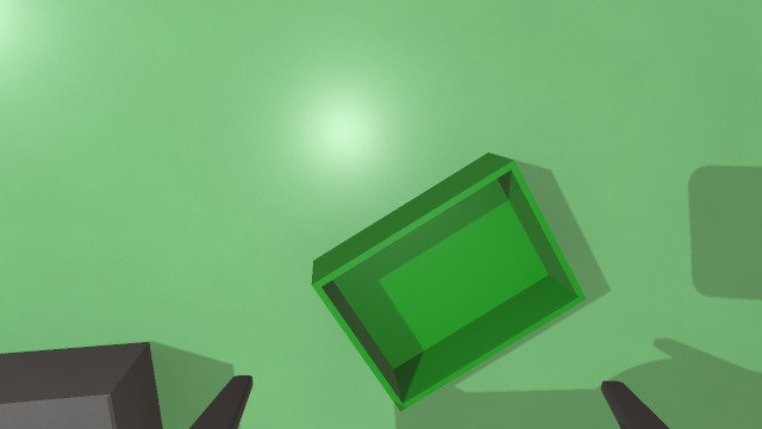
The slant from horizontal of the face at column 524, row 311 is 90 deg.
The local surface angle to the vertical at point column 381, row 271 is 90 deg.
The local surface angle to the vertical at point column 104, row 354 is 0 deg.
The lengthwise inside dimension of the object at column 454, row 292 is 6.8 cm.
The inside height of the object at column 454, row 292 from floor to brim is 2.1 cm.
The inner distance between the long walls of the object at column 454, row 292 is 5.0 cm.
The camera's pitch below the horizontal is 75 deg.
